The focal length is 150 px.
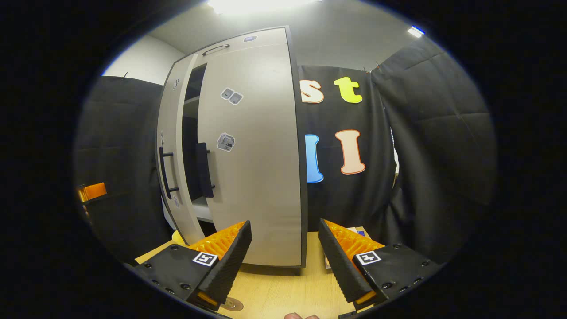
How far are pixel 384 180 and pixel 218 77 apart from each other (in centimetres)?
109.9

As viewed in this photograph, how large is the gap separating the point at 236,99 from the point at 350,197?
931 mm

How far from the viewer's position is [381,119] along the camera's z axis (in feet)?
2.607

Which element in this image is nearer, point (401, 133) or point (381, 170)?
point (401, 133)

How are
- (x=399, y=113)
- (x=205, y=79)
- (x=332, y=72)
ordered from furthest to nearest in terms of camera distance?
(x=332, y=72) → (x=399, y=113) → (x=205, y=79)

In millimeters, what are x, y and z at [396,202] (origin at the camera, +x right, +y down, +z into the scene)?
(755, 303, 699)

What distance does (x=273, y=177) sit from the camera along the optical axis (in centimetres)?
30.5

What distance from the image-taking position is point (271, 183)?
306 millimetres

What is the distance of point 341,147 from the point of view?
0.847 metres

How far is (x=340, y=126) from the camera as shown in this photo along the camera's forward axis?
841 millimetres

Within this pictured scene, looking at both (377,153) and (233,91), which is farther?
(377,153)

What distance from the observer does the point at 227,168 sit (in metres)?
0.294

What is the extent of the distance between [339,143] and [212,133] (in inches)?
30.17

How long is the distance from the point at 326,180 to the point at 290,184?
60.2 cm

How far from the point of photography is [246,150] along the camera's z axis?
0.291m

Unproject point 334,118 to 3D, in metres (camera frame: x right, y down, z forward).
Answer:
(0.321, -0.325, 0.837)

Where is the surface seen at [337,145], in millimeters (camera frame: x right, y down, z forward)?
(333, -129, 845)

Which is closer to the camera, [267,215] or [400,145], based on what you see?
[267,215]

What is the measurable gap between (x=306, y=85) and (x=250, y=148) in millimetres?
802

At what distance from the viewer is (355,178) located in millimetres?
862

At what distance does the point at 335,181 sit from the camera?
2.816ft

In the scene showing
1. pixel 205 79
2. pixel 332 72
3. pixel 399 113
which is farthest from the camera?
pixel 332 72

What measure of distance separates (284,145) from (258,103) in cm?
11.9
